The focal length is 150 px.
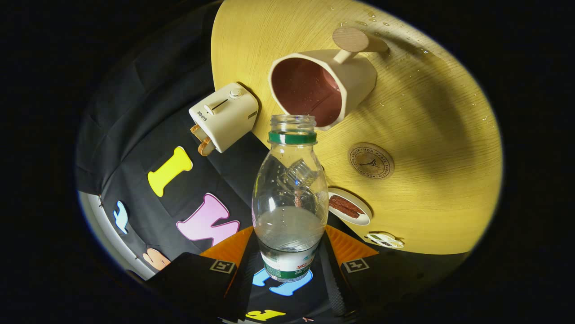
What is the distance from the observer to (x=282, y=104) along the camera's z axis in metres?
0.156

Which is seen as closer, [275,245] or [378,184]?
[275,245]

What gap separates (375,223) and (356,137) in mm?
438

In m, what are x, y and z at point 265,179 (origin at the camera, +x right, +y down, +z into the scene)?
(-0.017, 0.009, 0.094)

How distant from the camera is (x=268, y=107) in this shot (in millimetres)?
383

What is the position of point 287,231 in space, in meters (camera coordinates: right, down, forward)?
(-0.002, 0.050, 0.092)

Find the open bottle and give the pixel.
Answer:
[289, 198]

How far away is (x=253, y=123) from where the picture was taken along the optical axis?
0.447 metres

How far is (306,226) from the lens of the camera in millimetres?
94

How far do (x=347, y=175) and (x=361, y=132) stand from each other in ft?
0.575

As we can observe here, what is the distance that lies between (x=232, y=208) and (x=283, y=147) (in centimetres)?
61.5

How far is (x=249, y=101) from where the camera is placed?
13.22 inches

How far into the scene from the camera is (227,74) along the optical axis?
0.356 m

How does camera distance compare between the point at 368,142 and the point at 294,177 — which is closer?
the point at 294,177

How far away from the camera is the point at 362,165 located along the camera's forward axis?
30.0cm

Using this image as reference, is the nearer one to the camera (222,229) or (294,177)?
(294,177)

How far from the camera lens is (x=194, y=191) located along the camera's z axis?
0.593 metres

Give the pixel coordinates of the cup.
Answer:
(321, 85)

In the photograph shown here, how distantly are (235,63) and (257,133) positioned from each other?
1.184ft
